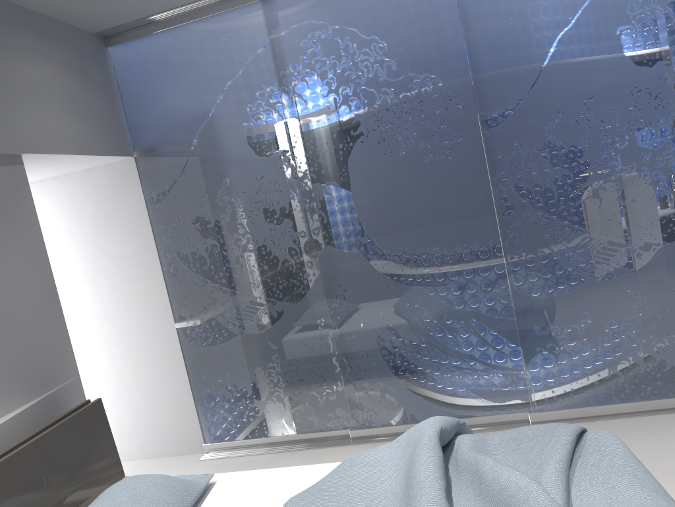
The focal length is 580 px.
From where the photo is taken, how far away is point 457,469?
2.06 m

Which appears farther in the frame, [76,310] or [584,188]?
[76,310]

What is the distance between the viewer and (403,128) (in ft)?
10.7

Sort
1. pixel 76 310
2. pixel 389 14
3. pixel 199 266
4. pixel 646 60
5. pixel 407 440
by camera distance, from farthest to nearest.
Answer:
pixel 76 310 > pixel 199 266 > pixel 389 14 > pixel 646 60 > pixel 407 440

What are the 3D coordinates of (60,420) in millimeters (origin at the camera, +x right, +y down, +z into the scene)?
(-1189, 714, 2507)

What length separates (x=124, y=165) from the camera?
3.73 m

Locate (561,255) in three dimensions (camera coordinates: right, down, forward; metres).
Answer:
(1.21, 0.01, 3.15)

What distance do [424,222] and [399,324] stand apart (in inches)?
24.4

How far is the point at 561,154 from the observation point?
3078mm

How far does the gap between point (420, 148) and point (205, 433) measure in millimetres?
2301

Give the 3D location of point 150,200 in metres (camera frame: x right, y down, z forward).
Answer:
(-1.18, -0.34, 3.70)

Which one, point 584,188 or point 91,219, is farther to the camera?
point 91,219

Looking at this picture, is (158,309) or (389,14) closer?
(389,14)

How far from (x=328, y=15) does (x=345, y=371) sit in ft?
6.79

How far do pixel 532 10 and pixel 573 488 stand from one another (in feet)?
7.59

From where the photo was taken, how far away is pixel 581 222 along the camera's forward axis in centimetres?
311

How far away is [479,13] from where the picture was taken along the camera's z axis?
3065 millimetres

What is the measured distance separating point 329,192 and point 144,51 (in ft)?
4.71

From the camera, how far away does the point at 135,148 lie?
367cm

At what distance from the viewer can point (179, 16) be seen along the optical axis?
11.4 ft

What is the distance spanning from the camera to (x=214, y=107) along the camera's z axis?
351cm

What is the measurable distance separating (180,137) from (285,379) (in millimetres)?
1634

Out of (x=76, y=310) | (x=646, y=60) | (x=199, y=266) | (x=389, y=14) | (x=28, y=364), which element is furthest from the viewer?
(x=76, y=310)
